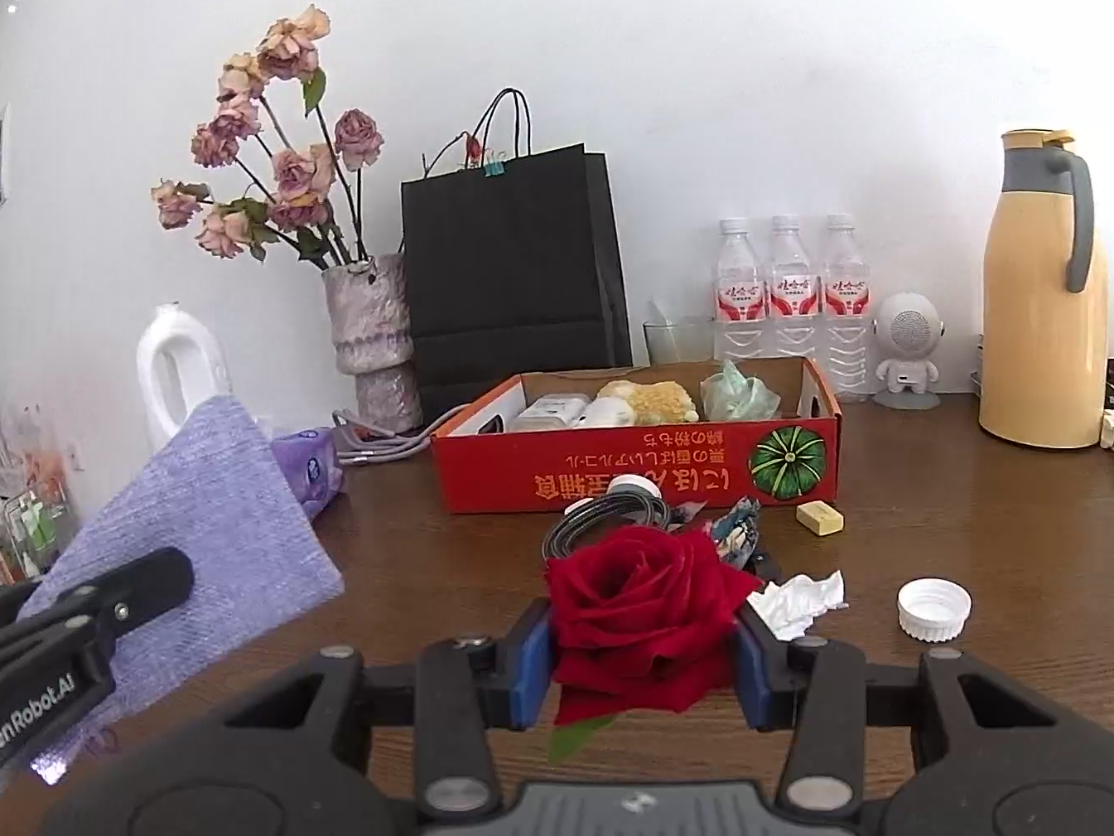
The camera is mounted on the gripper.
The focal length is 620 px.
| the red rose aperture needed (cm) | 3.7 |
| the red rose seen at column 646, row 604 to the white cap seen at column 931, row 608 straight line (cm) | 23.7 |
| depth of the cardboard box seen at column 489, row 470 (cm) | 48.9 |
